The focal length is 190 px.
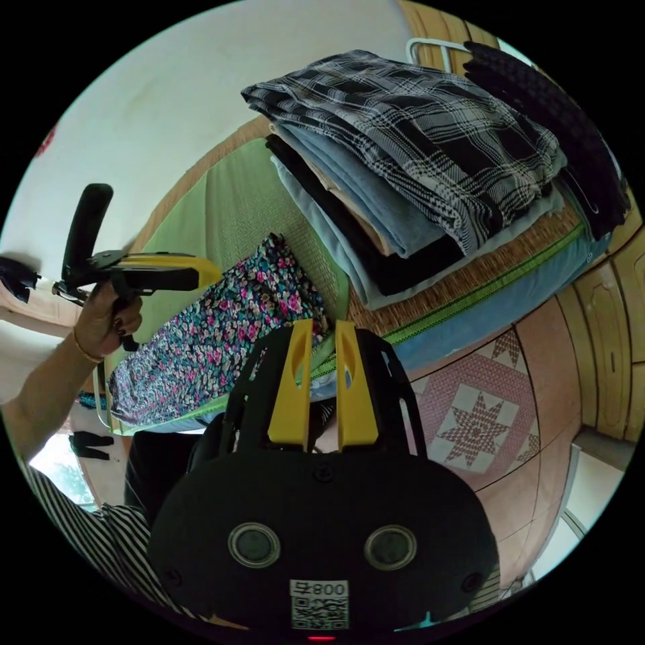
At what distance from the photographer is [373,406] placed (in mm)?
69

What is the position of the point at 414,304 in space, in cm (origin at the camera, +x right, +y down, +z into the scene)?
(8.1, -2.3, 15.8)

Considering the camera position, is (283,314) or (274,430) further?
(283,314)

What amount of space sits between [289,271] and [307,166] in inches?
4.99

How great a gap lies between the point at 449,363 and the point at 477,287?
0.54 meters

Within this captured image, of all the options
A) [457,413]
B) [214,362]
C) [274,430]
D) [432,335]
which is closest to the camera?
[274,430]

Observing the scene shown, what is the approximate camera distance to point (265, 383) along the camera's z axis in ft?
0.25

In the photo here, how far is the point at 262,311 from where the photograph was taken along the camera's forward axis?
0.20 m

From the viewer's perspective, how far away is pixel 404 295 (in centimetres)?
15.3

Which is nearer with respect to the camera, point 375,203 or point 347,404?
point 347,404

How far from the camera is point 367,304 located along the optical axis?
161mm

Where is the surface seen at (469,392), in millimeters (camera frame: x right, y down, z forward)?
(510, 220, 526)

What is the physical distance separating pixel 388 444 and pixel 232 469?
0.05 m

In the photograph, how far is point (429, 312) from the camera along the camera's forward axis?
152 mm

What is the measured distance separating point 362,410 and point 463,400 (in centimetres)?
69.6

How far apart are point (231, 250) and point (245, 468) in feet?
0.94

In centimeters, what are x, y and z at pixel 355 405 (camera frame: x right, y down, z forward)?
(1.2, 2.9, 6.9)

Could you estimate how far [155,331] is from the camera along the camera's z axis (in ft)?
1.00

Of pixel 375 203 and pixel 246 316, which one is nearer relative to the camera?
pixel 375 203

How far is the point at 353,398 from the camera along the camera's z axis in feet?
0.24

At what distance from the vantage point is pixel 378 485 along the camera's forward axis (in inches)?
1.62

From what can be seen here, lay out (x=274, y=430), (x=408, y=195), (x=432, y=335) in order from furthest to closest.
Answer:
(x=432, y=335) > (x=408, y=195) > (x=274, y=430)

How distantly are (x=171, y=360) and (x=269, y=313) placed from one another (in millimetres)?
220
